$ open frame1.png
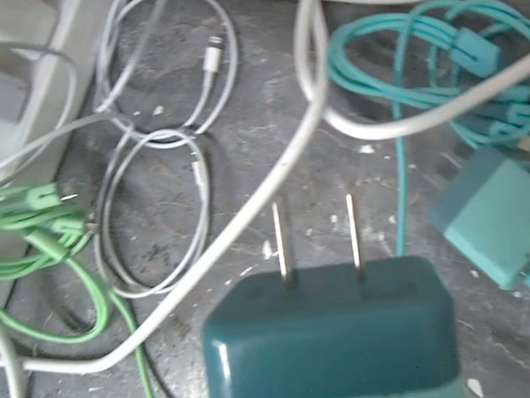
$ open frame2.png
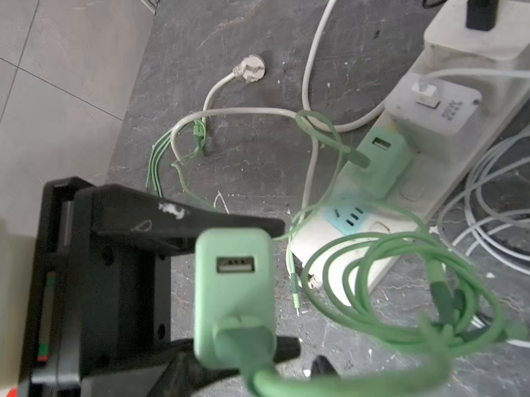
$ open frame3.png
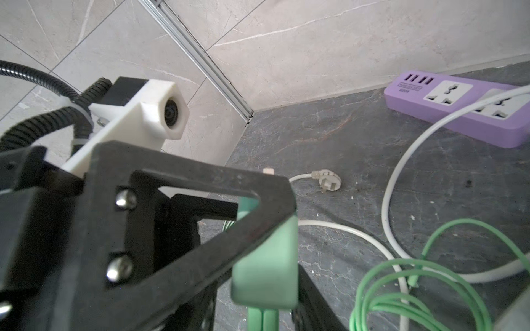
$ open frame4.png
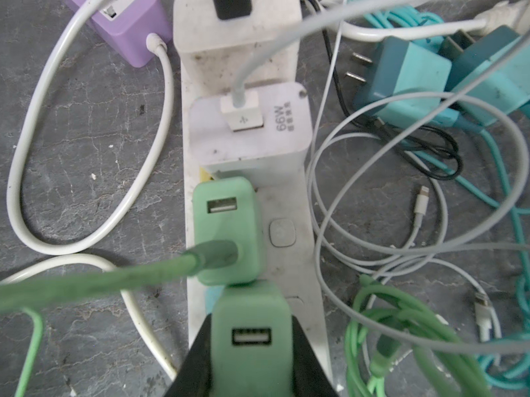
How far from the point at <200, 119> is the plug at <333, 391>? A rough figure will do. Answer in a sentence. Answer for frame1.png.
distance from the plug at <333, 391> to the point at <200, 119> is roughly 22 centimetres
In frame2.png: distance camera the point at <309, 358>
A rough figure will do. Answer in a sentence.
The z-distance from the camera to the point at <309, 358> is 27 centimetres.
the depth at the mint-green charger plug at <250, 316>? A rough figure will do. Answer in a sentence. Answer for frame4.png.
In camera coordinates, the mint-green charger plug at <250, 316> has a depth of 7 centimetres.
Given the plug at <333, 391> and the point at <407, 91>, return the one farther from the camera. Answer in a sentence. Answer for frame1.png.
As for the plug at <333, 391> and the point at <407, 91>, the farther away is the point at <407, 91>.
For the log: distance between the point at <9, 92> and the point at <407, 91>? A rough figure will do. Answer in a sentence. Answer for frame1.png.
Taking depth into account, the point at <9, 92> and the point at <407, 91> are 23 centimetres apart.
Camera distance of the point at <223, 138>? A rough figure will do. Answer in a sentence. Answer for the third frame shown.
The camera's distance to the point at <223, 138> comes out to 67 centimetres.
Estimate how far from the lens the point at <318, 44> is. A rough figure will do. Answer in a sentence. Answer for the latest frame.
The photo places the point at <318, 44> at a depth of 19 centimetres.
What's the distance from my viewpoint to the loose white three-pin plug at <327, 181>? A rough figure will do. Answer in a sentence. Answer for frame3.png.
In camera coordinates, the loose white three-pin plug at <327, 181> has a depth of 30 centimetres.
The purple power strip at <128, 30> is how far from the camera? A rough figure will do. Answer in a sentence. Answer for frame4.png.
Looking through the camera, the purple power strip at <128, 30> is about 17 centimetres away.
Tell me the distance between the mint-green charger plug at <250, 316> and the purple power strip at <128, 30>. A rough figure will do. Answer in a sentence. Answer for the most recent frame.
As the crow flies, the mint-green charger plug at <250, 316> to the purple power strip at <128, 30> is 21 centimetres.
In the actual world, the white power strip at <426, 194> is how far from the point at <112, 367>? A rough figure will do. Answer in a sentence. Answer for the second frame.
Measured point to point, the white power strip at <426, 194> and the point at <112, 367> are 23 centimetres apart.
